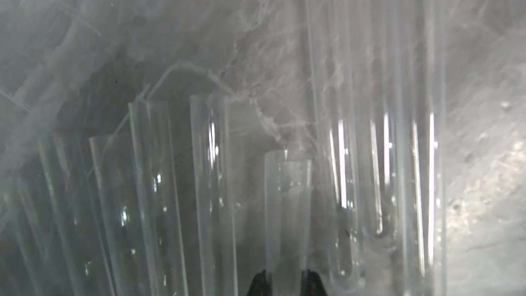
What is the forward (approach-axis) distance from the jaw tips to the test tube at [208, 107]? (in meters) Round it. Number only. 0.04
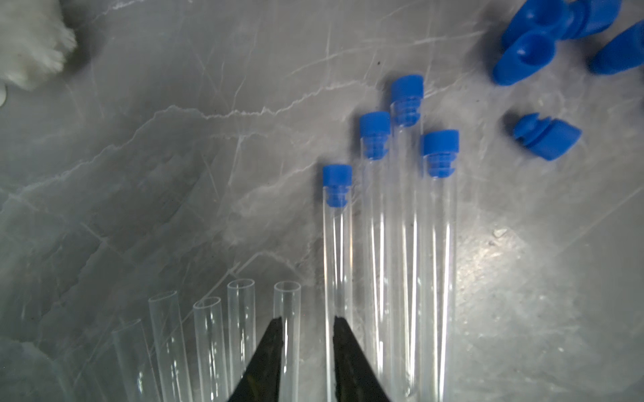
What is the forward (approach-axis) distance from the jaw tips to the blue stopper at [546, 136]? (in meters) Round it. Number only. 0.04
